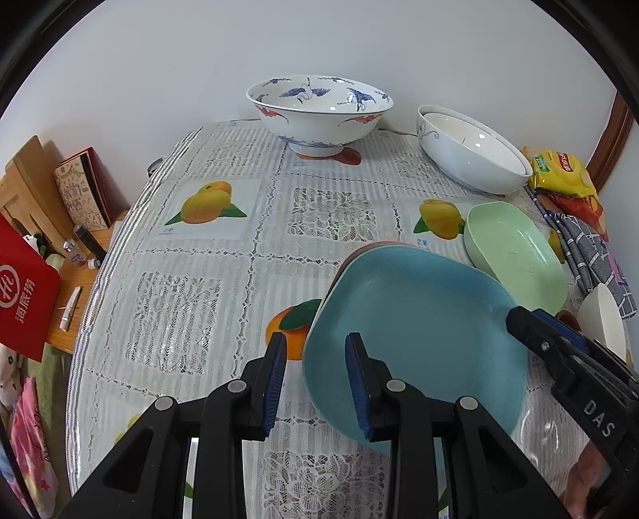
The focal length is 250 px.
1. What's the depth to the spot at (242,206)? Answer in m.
0.230 m
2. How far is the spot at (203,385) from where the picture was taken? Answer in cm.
14.4 cm
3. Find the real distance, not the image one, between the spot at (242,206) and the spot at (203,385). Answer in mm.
168 mm
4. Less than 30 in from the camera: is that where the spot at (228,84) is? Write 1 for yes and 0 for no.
1
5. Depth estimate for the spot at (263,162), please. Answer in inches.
10.8 in
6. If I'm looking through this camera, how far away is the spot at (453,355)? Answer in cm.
15.0 cm
